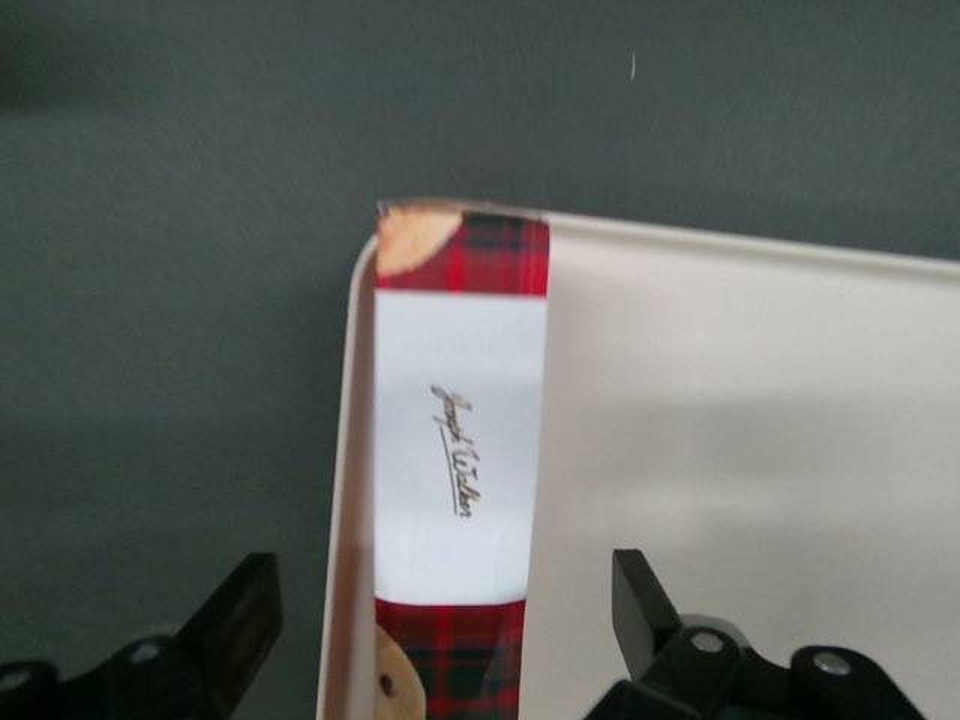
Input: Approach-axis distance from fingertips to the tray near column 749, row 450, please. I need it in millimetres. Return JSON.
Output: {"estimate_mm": 60}
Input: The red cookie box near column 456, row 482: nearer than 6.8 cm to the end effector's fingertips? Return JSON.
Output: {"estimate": true}
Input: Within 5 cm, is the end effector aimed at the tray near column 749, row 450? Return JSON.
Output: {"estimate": false}
